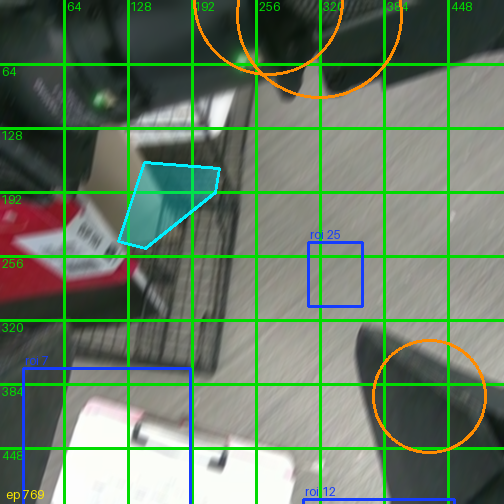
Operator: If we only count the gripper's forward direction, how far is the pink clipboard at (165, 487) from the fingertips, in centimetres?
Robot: Around 5.8 cm to go.
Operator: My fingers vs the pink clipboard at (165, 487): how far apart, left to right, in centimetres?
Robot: Approximately 4.8 cm left.
